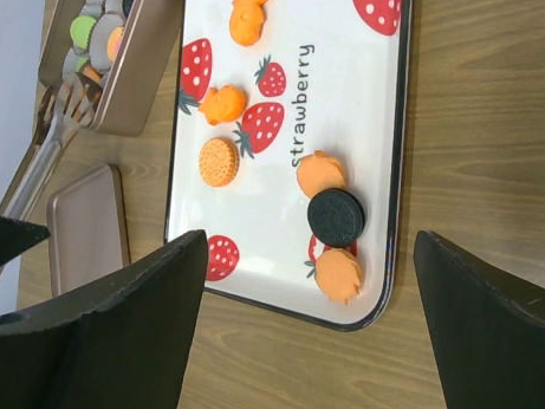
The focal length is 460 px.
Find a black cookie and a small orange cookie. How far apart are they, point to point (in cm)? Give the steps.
Black cookie: at (336, 213), depth: about 35.0 cm
Small orange cookie: at (218, 160), depth: about 44.6 cm
Offset in the image plane: about 11.7 cm
Depth offset = 44.6 - 35.0 = 9.6 cm
Total distance = sqrt(offset in the image plane^2 + depth offset^2) = sqrt(11.7^2 + 9.6^2) = 15.1 cm
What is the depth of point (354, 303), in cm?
34.5
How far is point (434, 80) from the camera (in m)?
0.335
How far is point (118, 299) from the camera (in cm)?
8.5
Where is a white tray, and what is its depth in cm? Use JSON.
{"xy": [344, 98], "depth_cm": 37.6}
